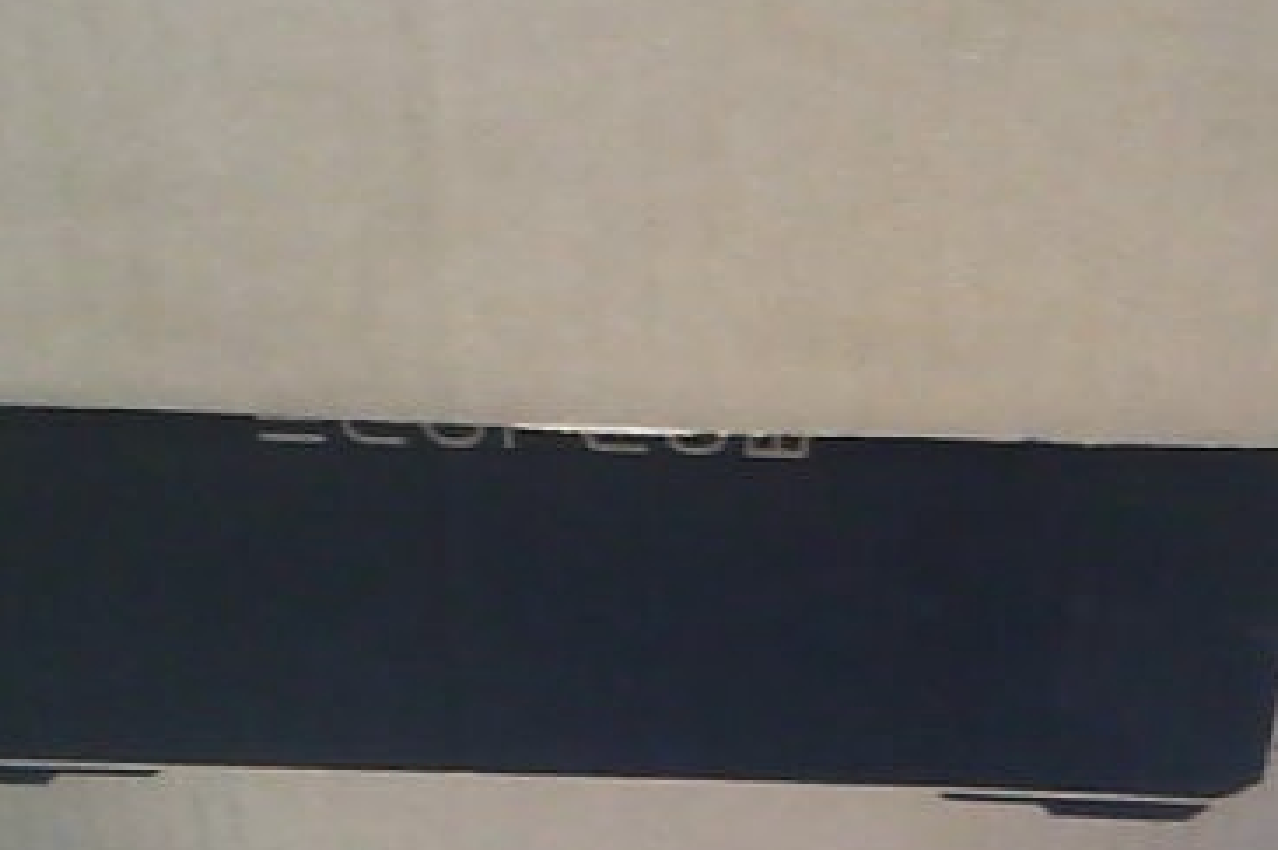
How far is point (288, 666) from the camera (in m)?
0.283
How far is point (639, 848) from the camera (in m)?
0.304
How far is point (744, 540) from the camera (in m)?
0.273
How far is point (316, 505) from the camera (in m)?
0.269
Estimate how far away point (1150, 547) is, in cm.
27.2
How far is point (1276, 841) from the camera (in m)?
0.303
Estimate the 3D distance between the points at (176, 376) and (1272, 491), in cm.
16.2
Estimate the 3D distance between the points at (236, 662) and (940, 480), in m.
0.120
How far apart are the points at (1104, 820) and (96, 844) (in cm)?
17.8
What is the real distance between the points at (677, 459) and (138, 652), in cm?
9.7
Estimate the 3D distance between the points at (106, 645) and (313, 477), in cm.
5.0
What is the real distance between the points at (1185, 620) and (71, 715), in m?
0.186
